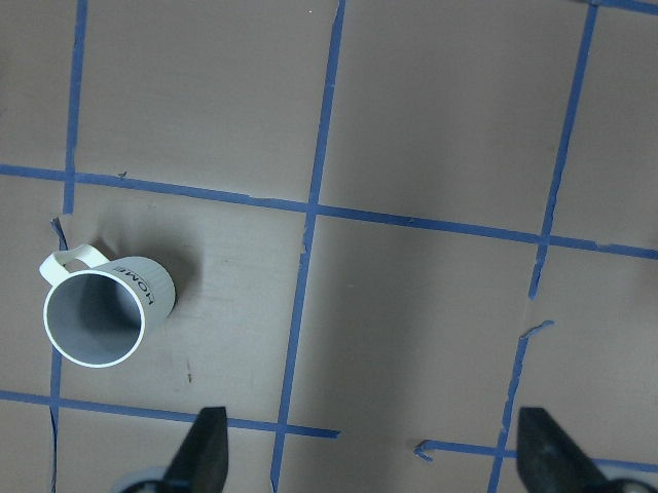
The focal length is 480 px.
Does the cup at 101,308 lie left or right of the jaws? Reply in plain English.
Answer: Compared with the jaws, the cup at 101,308 is off to the left.
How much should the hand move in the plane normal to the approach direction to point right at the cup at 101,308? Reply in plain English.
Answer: The in-plane displacement from the gripper axis to the cup at 101,308 amounts to 24.5 cm to the left and 3.9 cm down.
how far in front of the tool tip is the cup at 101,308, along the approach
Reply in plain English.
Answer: Counting only the direction the gripper points, the cup at 101,308 is ahead of the jaw tips by 31.2 cm.
